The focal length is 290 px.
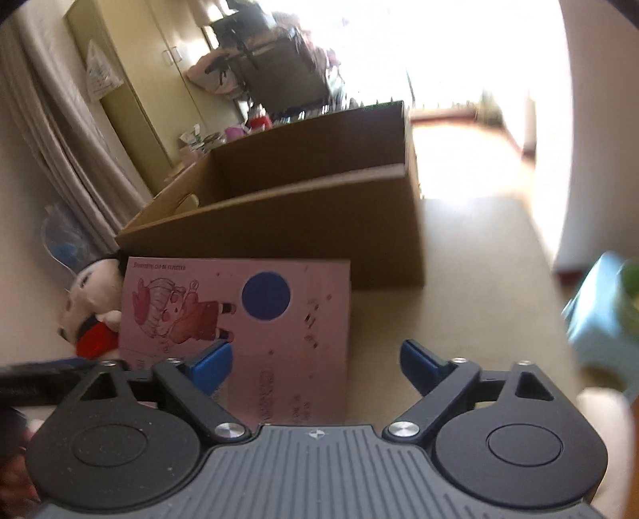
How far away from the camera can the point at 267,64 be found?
1.134 meters

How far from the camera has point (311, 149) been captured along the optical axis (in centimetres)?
46.2

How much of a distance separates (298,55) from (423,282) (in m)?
1.324

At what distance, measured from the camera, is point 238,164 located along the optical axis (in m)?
0.507

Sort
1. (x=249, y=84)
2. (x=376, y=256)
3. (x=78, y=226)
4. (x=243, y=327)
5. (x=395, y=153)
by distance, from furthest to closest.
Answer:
(x=249, y=84) > (x=78, y=226) > (x=395, y=153) > (x=376, y=256) > (x=243, y=327)

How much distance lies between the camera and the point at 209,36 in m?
1.247

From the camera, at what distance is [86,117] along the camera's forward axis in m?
0.754

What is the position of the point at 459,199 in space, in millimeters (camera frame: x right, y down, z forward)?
(169, -82, 314)

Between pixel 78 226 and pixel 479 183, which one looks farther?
pixel 479 183

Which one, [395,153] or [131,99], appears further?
[131,99]

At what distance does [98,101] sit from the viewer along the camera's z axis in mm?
916

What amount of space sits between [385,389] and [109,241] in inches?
45.72

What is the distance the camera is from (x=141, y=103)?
987 mm

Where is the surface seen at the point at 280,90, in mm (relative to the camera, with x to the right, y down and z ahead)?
(-165, -883, 1279)

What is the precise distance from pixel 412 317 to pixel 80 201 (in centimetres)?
115.9

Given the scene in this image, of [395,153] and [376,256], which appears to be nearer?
[376,256]

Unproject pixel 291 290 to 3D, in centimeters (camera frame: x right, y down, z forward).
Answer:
(-1.2, 1.1, 15.5)

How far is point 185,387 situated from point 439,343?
0.180 metres

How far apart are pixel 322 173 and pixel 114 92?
1161 mm

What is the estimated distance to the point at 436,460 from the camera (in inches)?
1.81

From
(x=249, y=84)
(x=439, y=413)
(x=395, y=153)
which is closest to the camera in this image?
(x=439, y=413)

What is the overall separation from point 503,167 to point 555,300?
1.505 metres

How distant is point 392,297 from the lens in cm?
25.0
